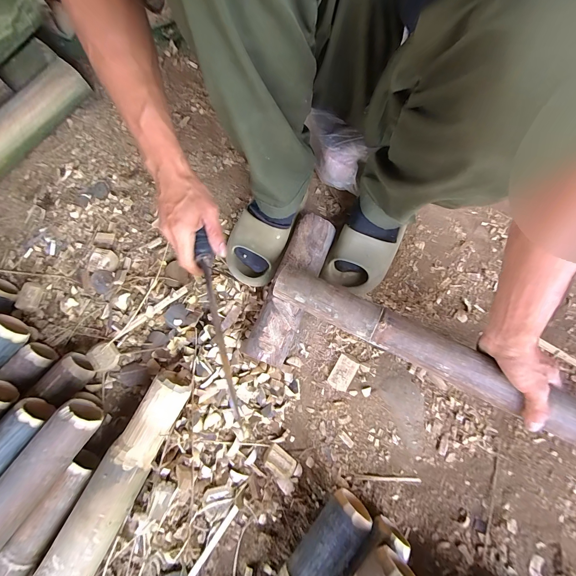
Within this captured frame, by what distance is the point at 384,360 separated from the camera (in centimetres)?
48.7

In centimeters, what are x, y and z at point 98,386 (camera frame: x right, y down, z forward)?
(-32.7, 16.9, 48.4)

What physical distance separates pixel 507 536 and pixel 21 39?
126.7cm

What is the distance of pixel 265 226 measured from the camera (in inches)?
19.58

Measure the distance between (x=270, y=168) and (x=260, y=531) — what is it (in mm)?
533

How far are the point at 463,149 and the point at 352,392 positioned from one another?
1.322ft

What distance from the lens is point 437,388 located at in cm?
47.6

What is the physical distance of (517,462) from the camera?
0.443 m

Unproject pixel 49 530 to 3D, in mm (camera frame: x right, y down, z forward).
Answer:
(-339, 345, 399)

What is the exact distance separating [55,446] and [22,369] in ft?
0.547

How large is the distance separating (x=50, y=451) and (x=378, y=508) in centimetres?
47.3

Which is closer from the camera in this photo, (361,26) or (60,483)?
(361,26)

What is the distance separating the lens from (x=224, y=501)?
42.7 centimetres

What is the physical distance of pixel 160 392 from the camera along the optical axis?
0.419 meters

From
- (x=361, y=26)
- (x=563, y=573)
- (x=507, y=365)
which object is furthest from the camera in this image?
(x=563, y=573)

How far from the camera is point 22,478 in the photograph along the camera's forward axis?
35.9 centimetres

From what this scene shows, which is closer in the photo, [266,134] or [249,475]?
[266,134]

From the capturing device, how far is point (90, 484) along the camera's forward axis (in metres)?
0.401

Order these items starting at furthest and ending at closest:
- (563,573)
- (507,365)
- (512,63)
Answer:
1. (563,573)
2. (507,365)
3. (512,63)

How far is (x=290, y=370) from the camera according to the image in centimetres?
49.5

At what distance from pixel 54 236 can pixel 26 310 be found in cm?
15.3

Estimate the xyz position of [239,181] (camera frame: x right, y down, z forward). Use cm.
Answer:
(-10.3, -22.7, 59.8)
